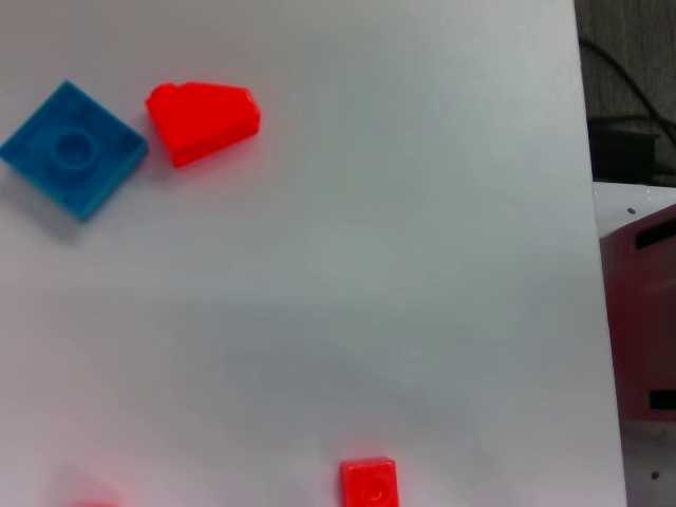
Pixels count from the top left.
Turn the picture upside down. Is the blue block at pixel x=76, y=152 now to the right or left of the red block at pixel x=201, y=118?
right
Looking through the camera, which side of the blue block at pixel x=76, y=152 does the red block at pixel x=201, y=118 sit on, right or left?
right
